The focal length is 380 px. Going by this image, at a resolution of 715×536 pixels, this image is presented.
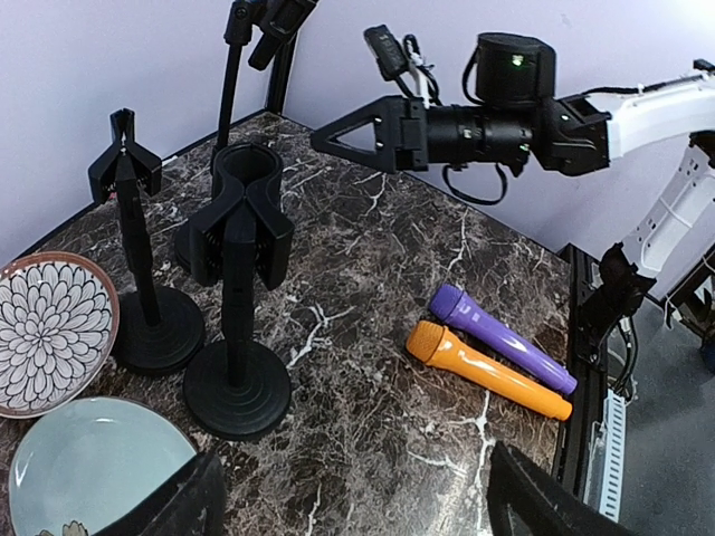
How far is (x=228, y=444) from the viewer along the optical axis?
0.32 m

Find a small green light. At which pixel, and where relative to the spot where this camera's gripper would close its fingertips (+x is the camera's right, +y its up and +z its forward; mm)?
(514,61), offset (134, 224, 170)

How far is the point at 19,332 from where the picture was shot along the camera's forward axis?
12.20 inches

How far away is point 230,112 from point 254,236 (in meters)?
0.22

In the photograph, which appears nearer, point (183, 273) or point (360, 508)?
point (360, 508)

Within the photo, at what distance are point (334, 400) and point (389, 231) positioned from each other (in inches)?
11.55

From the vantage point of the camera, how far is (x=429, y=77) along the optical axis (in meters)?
0.32

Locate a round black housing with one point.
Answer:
(508, 87)

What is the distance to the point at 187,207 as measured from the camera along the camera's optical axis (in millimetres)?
516

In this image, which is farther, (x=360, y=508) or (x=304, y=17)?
(x=360, y=508)

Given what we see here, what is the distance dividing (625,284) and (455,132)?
35.9 centimetres

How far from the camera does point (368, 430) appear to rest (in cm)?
36.5

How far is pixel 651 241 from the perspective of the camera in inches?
16.08

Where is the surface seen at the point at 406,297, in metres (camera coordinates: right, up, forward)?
(0.076, -0.037, 0.501)

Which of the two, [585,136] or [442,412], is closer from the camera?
[585,136]

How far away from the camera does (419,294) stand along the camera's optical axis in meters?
0.51

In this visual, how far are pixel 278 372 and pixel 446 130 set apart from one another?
0.916ft

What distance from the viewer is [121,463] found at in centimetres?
26.9

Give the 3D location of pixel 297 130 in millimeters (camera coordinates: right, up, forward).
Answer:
(-103, 283, 740)
